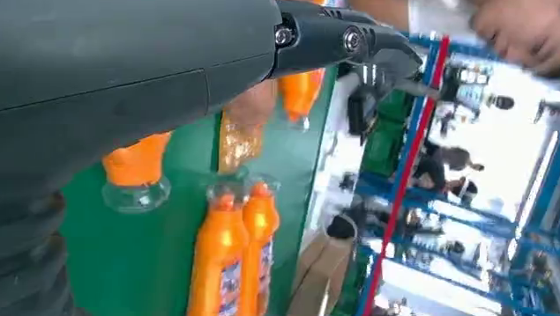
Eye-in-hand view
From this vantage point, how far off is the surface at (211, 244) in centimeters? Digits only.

56.0

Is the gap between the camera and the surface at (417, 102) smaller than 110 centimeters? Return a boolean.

False

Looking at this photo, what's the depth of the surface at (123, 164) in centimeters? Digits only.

35.5

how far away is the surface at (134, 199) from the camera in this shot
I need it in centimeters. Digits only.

37.8

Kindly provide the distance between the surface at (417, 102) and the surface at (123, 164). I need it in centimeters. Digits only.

236.7

